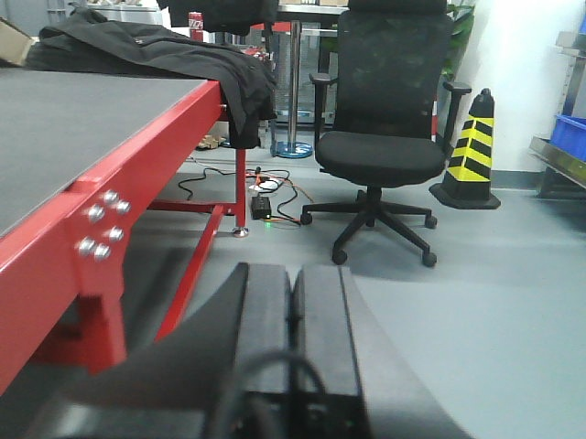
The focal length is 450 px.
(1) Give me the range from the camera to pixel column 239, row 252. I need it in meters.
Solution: 1.91 metres.
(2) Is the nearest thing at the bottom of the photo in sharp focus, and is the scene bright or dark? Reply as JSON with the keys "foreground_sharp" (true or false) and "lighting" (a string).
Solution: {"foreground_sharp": false, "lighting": "bright"}
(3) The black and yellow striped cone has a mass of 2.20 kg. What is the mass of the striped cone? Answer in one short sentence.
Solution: The striped cone has a mass of 2.20 kg.
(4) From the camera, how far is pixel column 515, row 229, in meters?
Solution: 2.18 metres.
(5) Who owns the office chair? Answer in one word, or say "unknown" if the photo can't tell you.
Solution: Unknown
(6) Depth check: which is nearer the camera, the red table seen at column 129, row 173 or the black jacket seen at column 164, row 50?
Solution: The red table.
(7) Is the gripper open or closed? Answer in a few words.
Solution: It looks closed.
